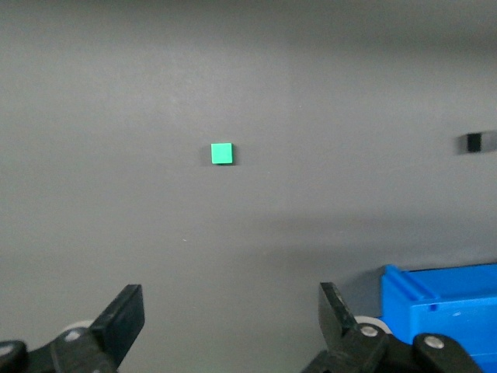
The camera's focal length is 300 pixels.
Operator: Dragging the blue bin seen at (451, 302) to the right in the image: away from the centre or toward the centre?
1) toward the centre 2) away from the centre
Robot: 2)
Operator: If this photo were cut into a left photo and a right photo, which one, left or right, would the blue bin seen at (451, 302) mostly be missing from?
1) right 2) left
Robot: 2)
